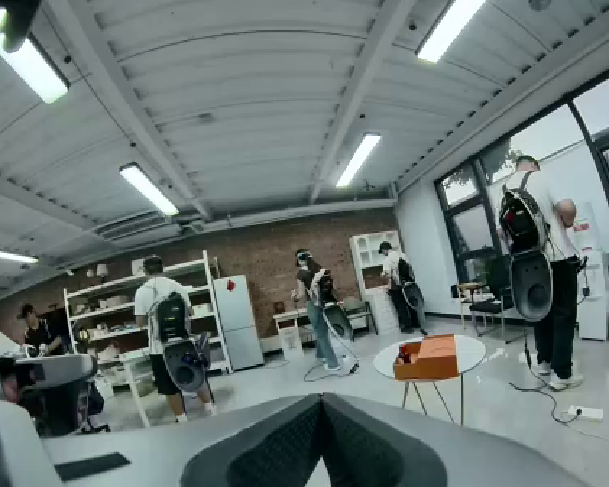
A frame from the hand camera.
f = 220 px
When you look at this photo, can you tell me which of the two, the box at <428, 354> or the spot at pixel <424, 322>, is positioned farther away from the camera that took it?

The spot at pixel <424, 322>

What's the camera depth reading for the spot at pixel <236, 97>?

Around 6.6ft

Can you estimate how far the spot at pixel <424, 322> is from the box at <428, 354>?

Around 12.0ft

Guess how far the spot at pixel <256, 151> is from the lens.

Around 9.7ft

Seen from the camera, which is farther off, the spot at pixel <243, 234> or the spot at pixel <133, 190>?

The spot at pixel <243, 234>

